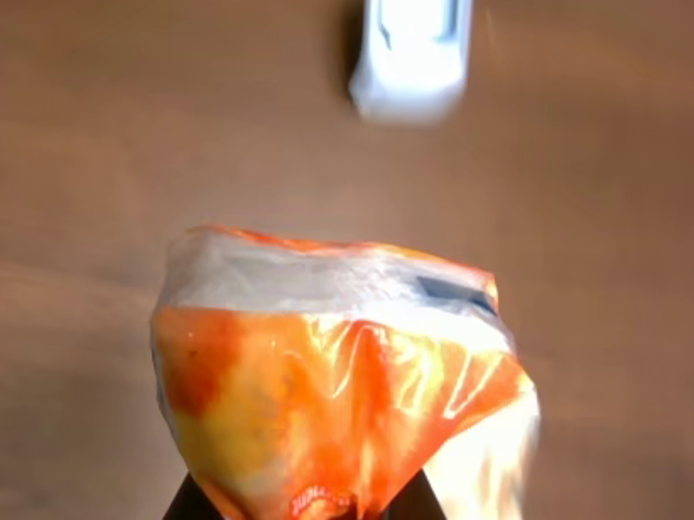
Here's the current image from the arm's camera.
(1) Between the spot at 404,103 and the spot at 80,409, what's the distance in cm?
Solution: 38.9
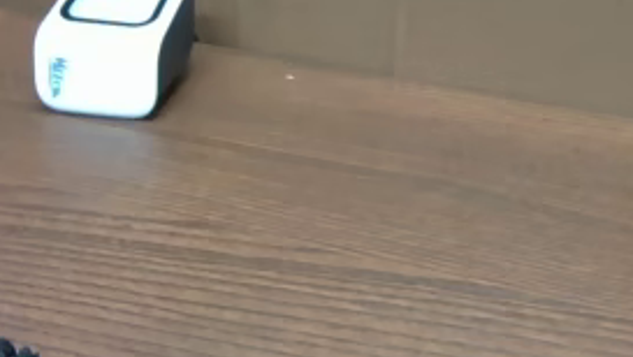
(2) Between the spot at 267,38 and the spot at 270,212, what's the distance in cm?
Solution: 26.3
